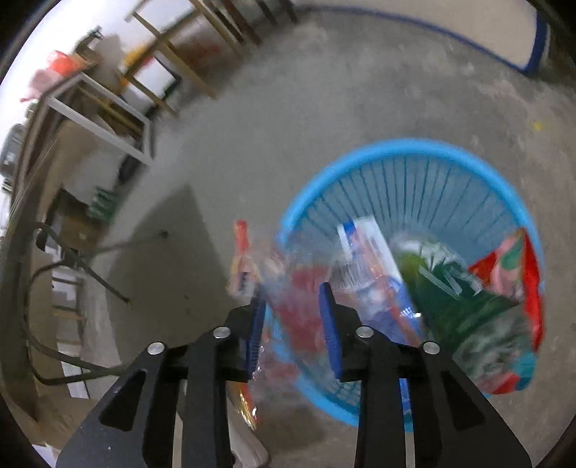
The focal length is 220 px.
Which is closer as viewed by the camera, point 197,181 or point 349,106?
point 349,106

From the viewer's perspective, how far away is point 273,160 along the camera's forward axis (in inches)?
20.12

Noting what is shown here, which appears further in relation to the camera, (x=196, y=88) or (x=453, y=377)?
(x=196, y=88)

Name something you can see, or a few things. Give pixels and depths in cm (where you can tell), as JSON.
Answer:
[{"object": "red-and-green packet", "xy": [518, 266]}, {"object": "white-and-blue carton", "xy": [367, 244]}, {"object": "blue basket", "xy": [413, 158], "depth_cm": 17.1}, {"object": "concrete floor", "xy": [288, 108], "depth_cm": 55.2}, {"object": "green packet", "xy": [450, 288]}]

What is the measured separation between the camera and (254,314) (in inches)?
3.73

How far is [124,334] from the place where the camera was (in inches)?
23.89

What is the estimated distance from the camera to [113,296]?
701 mm

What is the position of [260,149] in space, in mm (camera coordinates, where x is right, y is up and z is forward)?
(-91, 230, 545)

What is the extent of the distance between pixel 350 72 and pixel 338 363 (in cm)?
69.8

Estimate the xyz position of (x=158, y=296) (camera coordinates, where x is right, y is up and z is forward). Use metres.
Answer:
(-0.406, -0.177, 0.556)

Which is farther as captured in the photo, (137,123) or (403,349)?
(137,123)

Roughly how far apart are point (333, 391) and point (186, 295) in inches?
18.78

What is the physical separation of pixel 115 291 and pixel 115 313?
0.434 ft

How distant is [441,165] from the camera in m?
0.161

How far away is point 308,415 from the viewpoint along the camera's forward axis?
31.0cm

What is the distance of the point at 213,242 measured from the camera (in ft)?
1.688

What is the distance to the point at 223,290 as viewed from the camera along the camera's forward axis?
46.1 centimetres

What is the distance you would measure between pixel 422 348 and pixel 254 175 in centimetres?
51.7
